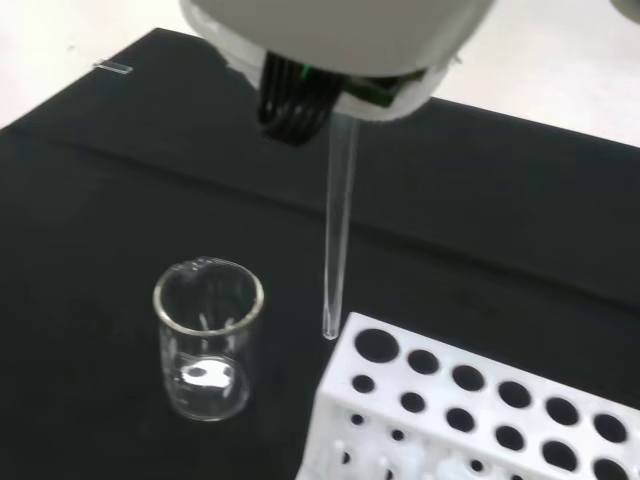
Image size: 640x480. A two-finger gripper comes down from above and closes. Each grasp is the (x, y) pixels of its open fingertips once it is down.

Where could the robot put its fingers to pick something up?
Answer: [[139, 327], [276, 322]]

